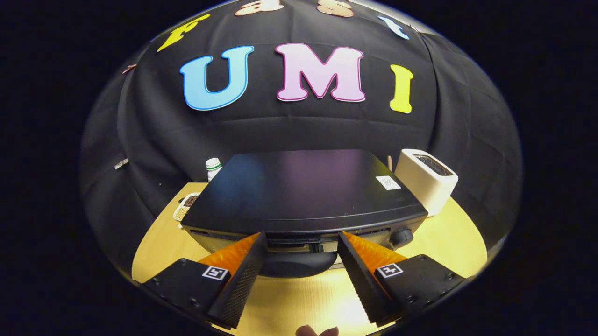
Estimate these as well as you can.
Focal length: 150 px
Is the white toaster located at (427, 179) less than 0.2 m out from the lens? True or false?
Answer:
false
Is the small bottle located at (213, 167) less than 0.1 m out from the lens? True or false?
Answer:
false
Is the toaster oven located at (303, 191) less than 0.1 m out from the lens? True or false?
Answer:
false
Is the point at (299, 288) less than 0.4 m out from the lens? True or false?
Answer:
true
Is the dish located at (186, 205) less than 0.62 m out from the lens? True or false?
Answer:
true
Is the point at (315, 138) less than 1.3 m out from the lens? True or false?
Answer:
true
